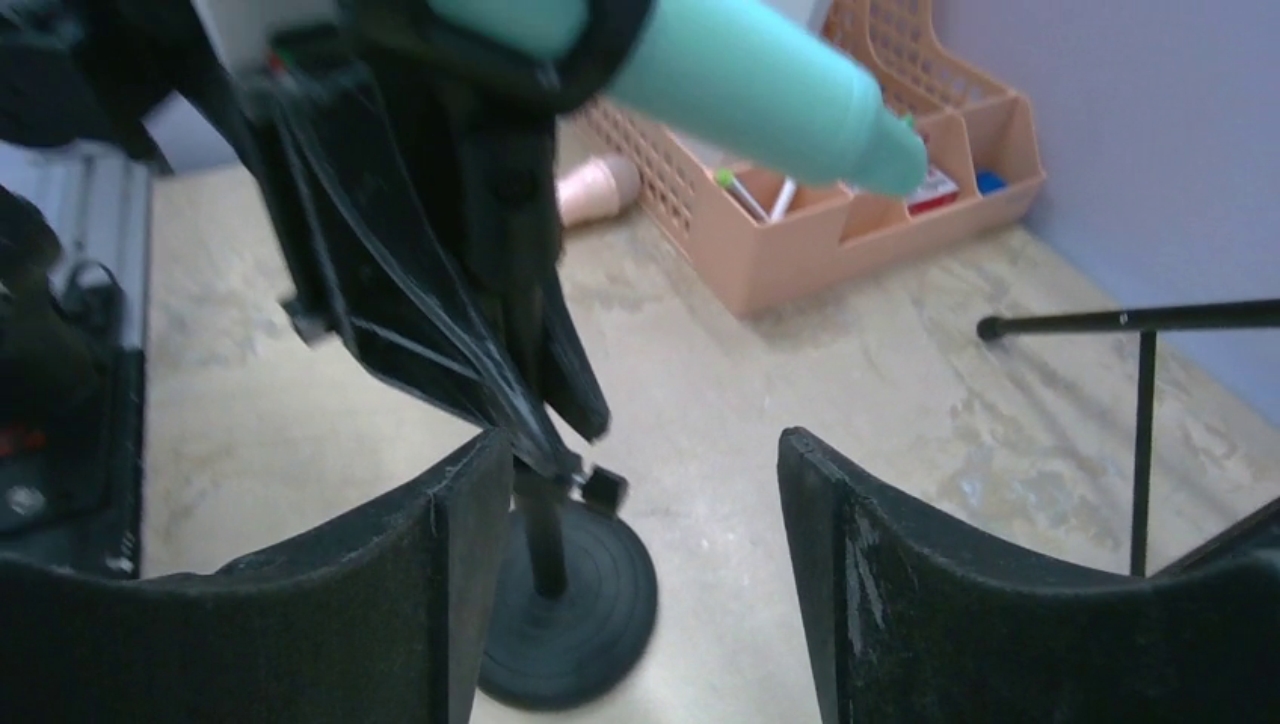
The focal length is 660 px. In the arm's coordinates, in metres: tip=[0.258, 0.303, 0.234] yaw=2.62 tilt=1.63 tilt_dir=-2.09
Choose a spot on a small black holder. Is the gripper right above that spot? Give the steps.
Small black holder: at (1238, 315)
Where the gripper would land: (630, 713)
Error right in the picture ≈ 0.254 m
Error up in the picture ≈ 0.114 m
Picture right, in the arm's axes = (cos(yaw), sin(yaw)) = (cos(2.62), sin(2.62)) = (-0.867, 0.498)
Picture up, in the arm's axes = (-sin(yaw), cos(yaw)) = (-0.498, -0.867)
Move = error right * picture right + error up * picture up = 0.254 * (-0.867, 0.498) + 0.114 * (-0.498, -0.867) = (-0.277, 0.028) m
Goal = tip + move = (0.258, 0.303) + (-0.277, 0.028) = (-0.019, 0.331) m
Length of the move = sqrt((-0.277)^2 + 0.028^2) = 0.278 m
Lined up (within 0.02 m)? 0.278 >= 0.02, so no
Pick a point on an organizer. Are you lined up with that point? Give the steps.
Organizer: at (749, 248)
Where the gripper would land: (630, 713)
Error right in the picture ≈ 0.073 m
Error up in the picture ≈ 0.270 m
Picture right, in the arm's axes = (cos(yaw), sin(yaw)) = (cos(2.62), sin(2.62)) = (-0.867, 0.498)
Picture up, in the arm's axes = (-sin(yaw), cos(yaw)) = (-0.498, -0.867)
Move = error right * picture right + error up * picture up = 0.073 * (-0.867, 0.498) + 0.270 * (-0.498, -0.867) = (-0.198, -0.198) m
Goal = tip + move = (0.258, 0.303) + (-0.198, -0.198) = (0.060, 0.105) m
Length of the move = sqrt((-0.198)^2 + (-0.198)^2) = 0.280 m
Lined up (within 0.02 m)? 0.280 >= 0.02, so no
